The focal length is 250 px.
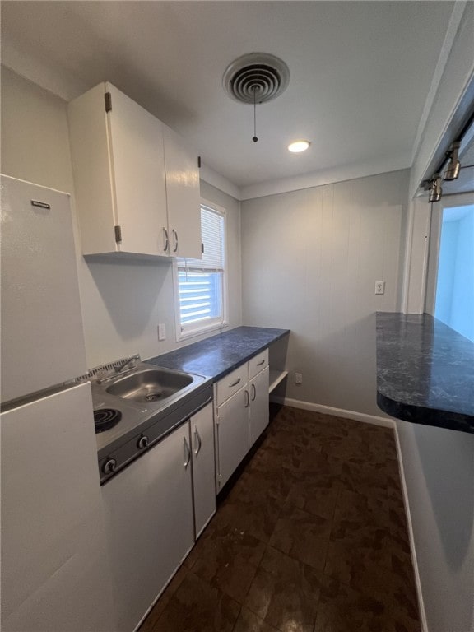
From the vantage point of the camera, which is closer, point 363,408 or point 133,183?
point 133,183

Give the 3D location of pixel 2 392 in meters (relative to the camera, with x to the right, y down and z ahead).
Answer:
(-0.54, 0.18, 0.58)

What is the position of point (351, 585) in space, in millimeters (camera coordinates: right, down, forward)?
(560, 1315, 1215)

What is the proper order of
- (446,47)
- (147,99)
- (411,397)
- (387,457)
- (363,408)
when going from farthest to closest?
1. (363,408)
2. (387,457)
3. (147,99)
4. (446,47)
5. (411,397)

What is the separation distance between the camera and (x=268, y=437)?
237 cm

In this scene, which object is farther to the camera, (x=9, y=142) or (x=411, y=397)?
(x=9, y=142)

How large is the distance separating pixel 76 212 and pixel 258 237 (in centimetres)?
194

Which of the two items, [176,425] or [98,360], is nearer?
[176,425]

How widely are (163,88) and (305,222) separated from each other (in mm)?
1697

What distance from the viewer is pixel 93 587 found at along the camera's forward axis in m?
0.80

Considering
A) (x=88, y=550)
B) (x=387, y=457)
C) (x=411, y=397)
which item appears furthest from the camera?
(x=387, y=457)

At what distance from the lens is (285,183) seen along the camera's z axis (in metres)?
2.63

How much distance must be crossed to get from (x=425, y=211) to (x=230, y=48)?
1845 mm

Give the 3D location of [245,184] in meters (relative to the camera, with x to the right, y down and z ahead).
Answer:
(0.10, -1.47, 2.80)

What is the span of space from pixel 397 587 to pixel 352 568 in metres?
0.20

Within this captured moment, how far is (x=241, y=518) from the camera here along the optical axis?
1568 mm

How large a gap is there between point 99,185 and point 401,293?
245cm

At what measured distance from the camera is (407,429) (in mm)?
1759

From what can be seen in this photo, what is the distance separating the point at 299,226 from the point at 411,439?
2.09m

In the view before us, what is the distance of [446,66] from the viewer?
113 centimetres

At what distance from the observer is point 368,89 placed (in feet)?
4.53

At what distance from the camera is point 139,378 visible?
1618 mm

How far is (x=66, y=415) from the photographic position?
2.29ft
